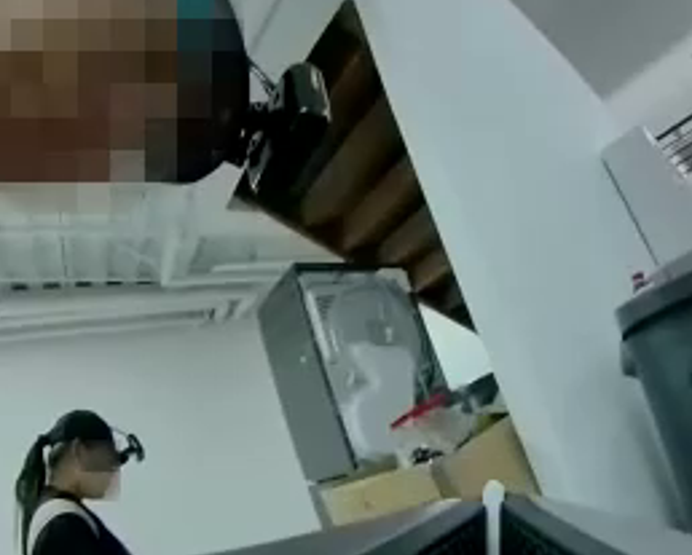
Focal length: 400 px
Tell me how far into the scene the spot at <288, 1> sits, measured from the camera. Relative to the camera, the spot at <288, 1> sits at a depth of 4.3 feet.
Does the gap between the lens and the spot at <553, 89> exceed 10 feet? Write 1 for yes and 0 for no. 0
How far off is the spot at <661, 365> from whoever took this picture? The spot at <661, 365> is at a depth of 1.9 feet.
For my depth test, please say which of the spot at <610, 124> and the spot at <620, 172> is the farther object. Ranking the spot at <610, 124> and the spot at <620, 172> by depth, the farther comes out as the spot at <610, 124>.
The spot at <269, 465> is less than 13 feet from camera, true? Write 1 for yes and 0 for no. 1
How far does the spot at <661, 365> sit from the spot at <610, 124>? distance from the spot at <610, 124> to the spot at <661, 365> is roughly 8.1 feet
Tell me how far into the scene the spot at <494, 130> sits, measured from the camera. The distance from the camera to the spot at <494, 130> is 3.8 feet.
